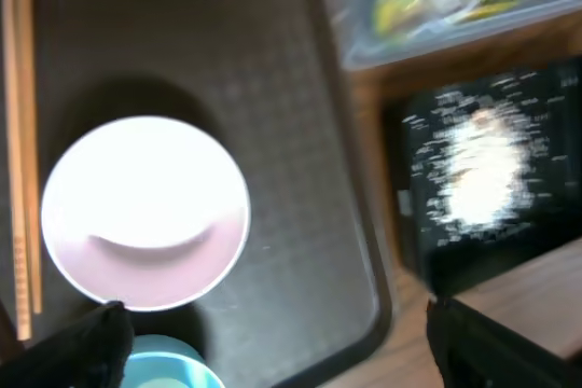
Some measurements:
Give the distance from the end effector fingertips to the chopsticks. No need to be exact.
8 inches
Give the distance from the end effector fingertips to the white bowl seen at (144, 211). No need to be exact.
7 inches
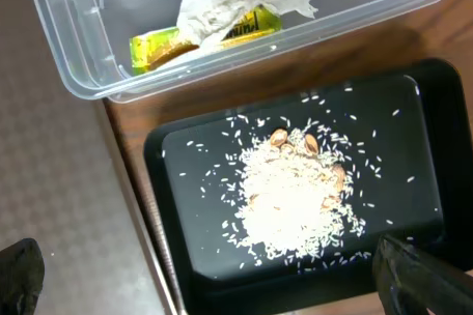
Give the distance from the end effector fingertips to the green wrapper seen at (254, 25). No need to be exact.
10 inches
Give the distance from the end effector fingertips to the black tray seen at (412, 124). No need to be exact.
12 inches
